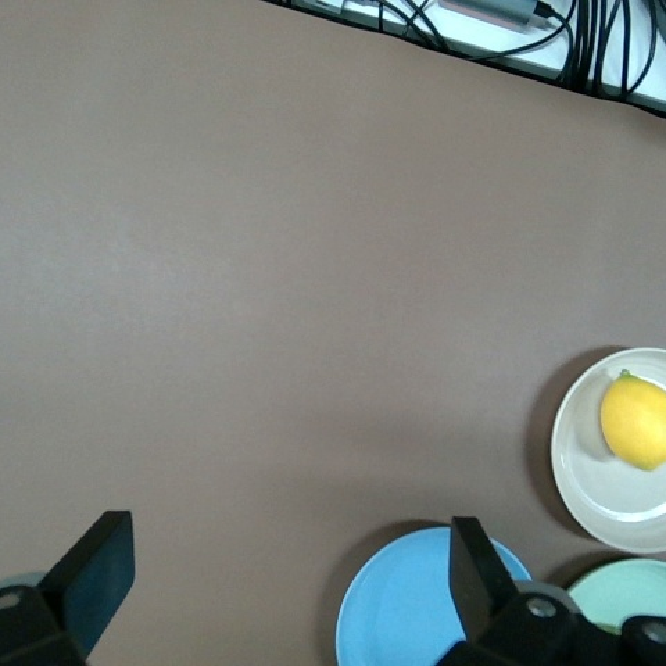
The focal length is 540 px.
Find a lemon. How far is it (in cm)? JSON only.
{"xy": [641, 419], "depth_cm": 47.0}
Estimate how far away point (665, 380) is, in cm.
53.4
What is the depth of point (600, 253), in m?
0.546
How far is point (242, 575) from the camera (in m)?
0.502
